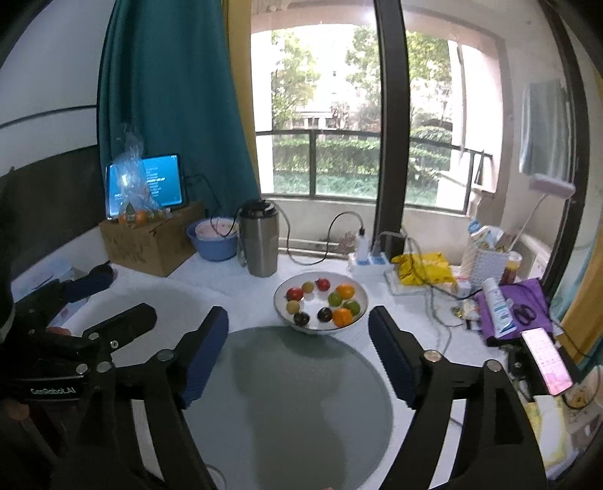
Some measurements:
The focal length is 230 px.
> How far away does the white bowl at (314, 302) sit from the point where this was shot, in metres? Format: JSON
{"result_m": 0.450}
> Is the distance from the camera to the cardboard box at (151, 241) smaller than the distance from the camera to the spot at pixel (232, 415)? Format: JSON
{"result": false}
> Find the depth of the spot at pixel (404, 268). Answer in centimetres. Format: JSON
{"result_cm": 46.9}
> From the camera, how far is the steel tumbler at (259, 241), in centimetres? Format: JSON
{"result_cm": 49.9}
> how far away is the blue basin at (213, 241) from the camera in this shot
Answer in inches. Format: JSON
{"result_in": 21.2}
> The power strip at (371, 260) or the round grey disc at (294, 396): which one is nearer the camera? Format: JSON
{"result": "round grey disc"}
